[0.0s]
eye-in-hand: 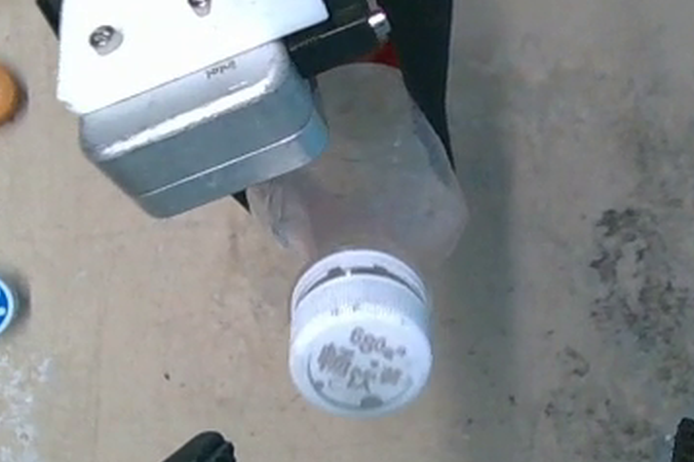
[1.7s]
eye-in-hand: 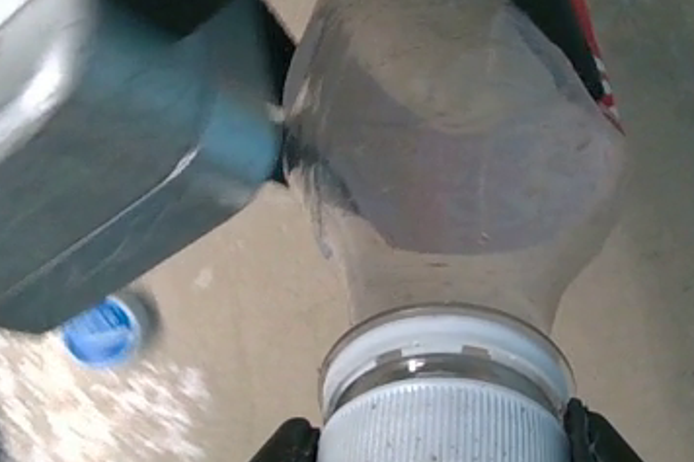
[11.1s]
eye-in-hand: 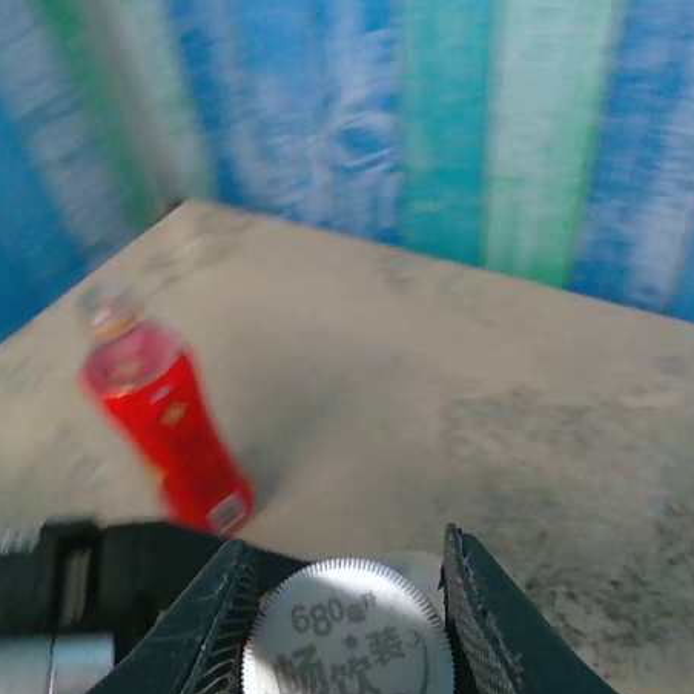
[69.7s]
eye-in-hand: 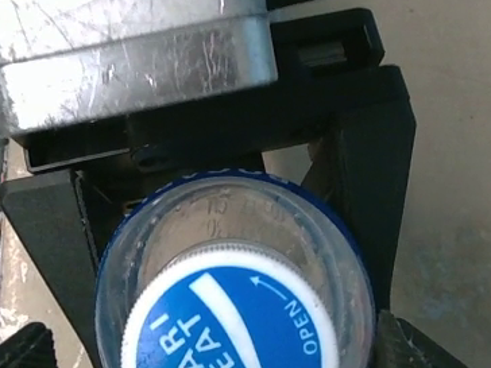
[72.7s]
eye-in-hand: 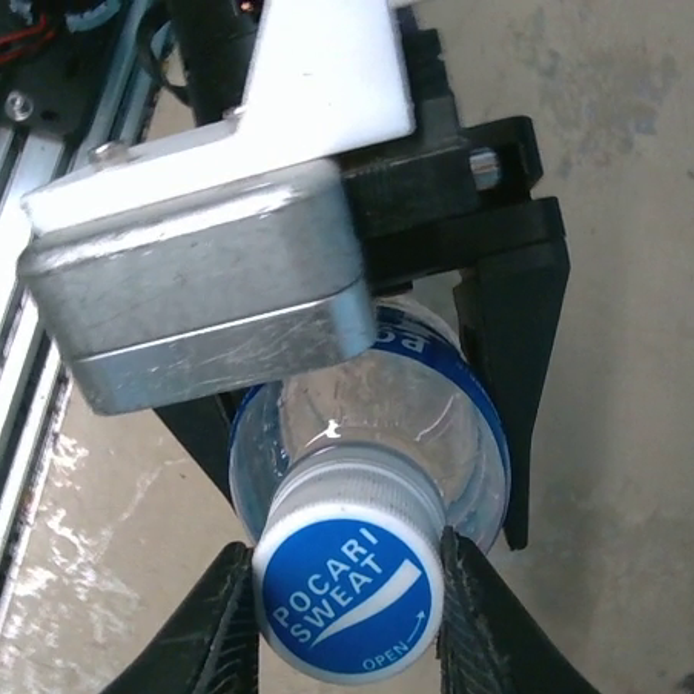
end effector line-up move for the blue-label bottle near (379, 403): right: 0.6 centimetres, up: 1.1 centimetres
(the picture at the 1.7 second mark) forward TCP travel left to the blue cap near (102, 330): 15.6 centimetres
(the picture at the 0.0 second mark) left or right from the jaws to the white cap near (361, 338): left
